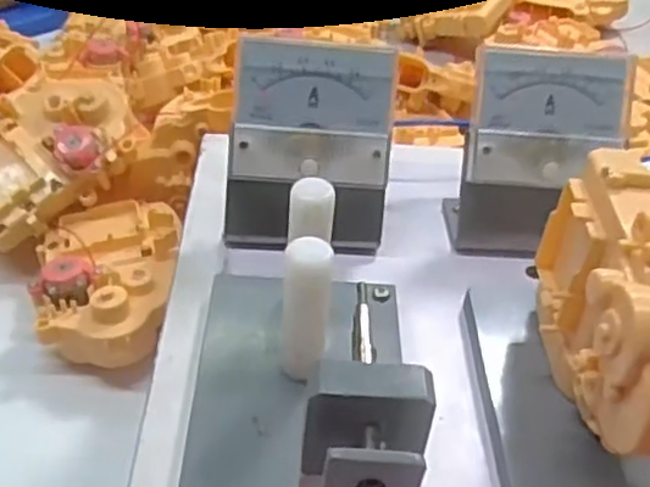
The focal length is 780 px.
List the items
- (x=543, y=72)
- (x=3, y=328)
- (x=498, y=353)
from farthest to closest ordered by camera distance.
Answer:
(x=3, y=328) → (x=543, y=72) → (x=498, y=353)

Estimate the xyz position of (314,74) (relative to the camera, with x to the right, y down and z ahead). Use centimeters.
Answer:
(-0.4, -6.7, 31.0)

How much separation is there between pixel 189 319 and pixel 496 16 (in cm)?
42.6

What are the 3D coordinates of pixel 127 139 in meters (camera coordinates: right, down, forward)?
(-0.101, -0.053, 0.401)

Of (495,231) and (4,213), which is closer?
(495,231)

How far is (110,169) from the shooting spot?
40.1cm

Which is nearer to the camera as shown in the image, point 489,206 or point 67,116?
point 489,206

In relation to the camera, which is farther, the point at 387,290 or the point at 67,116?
the point at 67,116

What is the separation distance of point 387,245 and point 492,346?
0.222 ft

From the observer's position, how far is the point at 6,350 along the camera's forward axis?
0.363 meters

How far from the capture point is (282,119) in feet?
1.025

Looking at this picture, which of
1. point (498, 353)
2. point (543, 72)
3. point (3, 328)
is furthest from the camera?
point (3, 328)

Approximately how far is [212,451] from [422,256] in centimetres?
13.5

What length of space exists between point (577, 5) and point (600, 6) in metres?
0.021

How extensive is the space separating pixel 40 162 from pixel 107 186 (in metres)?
0.034

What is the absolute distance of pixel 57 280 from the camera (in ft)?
1.142

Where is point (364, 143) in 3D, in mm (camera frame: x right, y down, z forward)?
(16, -41, 316)

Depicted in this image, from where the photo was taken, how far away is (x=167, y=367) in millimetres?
272

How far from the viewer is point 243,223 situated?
32.5 cm

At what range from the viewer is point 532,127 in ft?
1.057

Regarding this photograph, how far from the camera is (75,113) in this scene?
397 mm

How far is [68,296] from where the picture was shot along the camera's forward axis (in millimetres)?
347

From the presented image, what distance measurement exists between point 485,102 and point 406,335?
0.103 m
